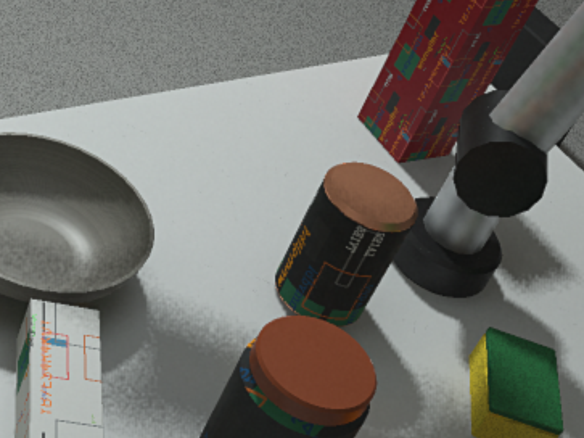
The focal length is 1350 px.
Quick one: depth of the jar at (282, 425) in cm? 78.8
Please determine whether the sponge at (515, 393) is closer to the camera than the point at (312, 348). no
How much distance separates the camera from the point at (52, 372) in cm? 84.0
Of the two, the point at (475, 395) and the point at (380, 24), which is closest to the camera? point at (475, 395)
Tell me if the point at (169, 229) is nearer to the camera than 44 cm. no
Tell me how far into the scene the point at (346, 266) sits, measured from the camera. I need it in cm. 99.2
